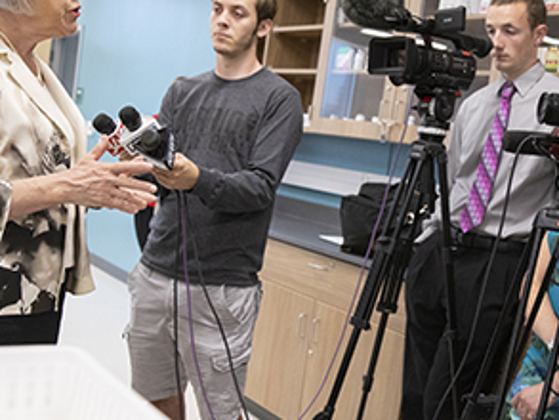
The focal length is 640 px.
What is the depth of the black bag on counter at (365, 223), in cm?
280.1
